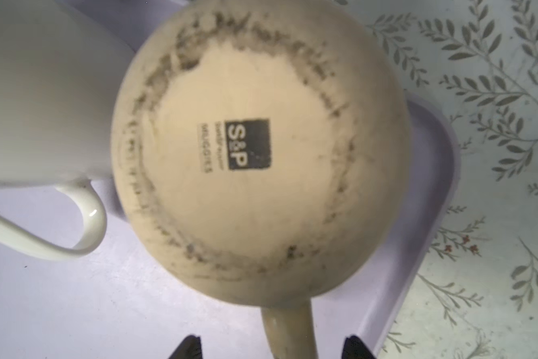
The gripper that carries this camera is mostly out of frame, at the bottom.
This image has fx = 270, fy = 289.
- How far in the gripper's pointing direction does the glossy white ceramic mug at (11, 69) lie beyond the fingertips?
- It's 0.030m.
- Sideways adjustment for the glossy white ceramic mug at (11, 69)?
- It comes to 0.079m to the left.
- Report the horizontal and vertical correction that brings the gripper in line with the beige mug at (261, 125).
- That's 0.002m to the left and 0.073m up.
- Report the depth value at the beige mug at (261, 125).
- 0.062m or so.
